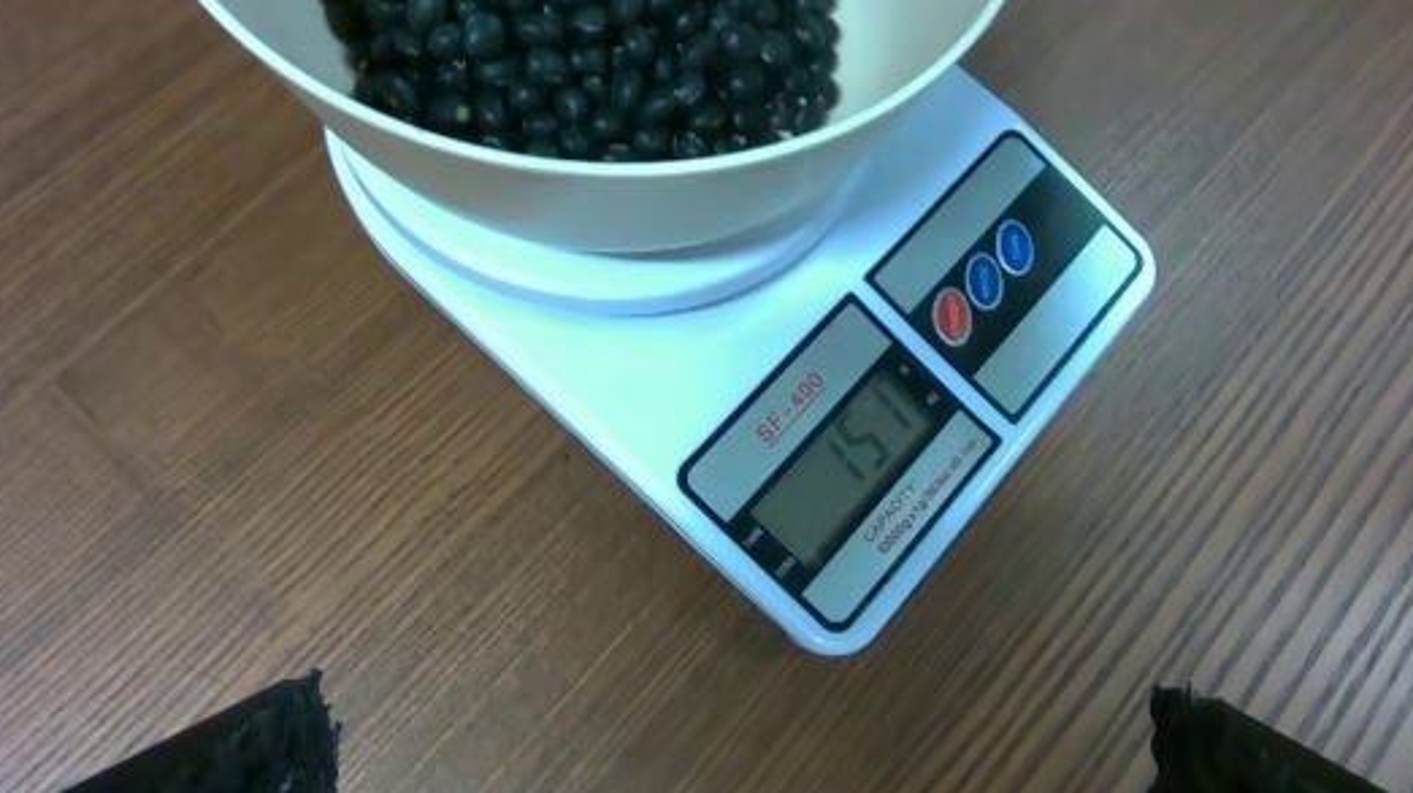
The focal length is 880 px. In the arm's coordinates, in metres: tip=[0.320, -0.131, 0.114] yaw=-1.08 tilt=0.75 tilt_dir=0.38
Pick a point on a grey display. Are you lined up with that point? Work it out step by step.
Grey display: pixel (848, 458)
Where the gripper would land if lowered straight down: (707, 705)
Gap right in the image: about 0.033 m
Gap up in the image: about 0.060 m
Image right, in the arm's axes = (cos(yaw), sin(yaw)) = (cos(-1.08), sin(-1.08)) = (0.471, -0.882)
Image up, in the arm's axes = (-sin(yaw), cos(yaw)) = (0.882, 0.471)
Move = gap right * image right + gap up * image up = 0.033 * (0.471, -0.882) + 0.060 * (0.882, 0.471) = (0.068, -0.001) m
Target = tip + move = (0.320, -0.131) + (0.068, -0.001) = (0.388, -0.132) m
Length of the move = sqrt(0.068^2 + (-0.001)^2) = 0.068 m
Lined up (within 0.02 m)? 0.068 >= 0.02, so no
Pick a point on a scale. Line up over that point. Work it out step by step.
Scale: pixel (613, 342)
Where the gripper would land if lowered straight down: (707, 705)
Gap right in the image: about -0.026 m
Gap up in the image: about 0.085 m
Image right, in the arm's axes = (cos(yaw), sin(yaw)) = (cos(-1.08), sin(-1.08)) = (0.471, -0.882)
Image up, in the arm's axes = (-sin(yaw), cos(yaw)) = (0.882, 0.471)
Move = gap right * image right + gap up * image up = -0.026 * (0.471, -0.882) + 0.085 * (0.882, 0.471) = (0.063, 0.063) m
Target = tip + move = (0.320, -0.131) + (0.063, 0.063) = (0.383, -0.068) m
Length of the move = sqrt(0.063^2 + 0.063^2) = 0.089 m
Lined up already (within 0.02 m)? 0.089 >= 0.02, so no
